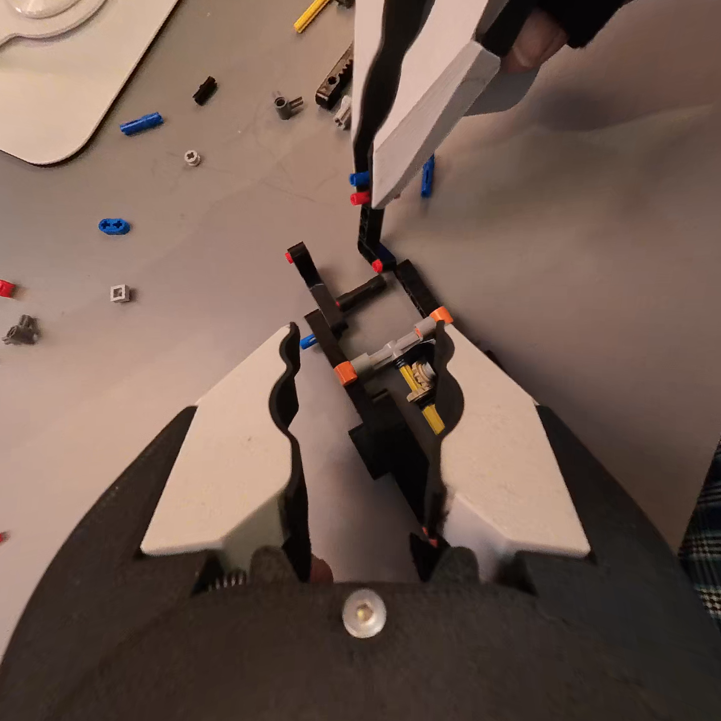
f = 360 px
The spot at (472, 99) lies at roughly four inches from the camera.
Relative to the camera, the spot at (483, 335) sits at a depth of six inches.
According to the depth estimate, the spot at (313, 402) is seven inches from the camera.
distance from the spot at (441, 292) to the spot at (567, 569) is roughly five inches
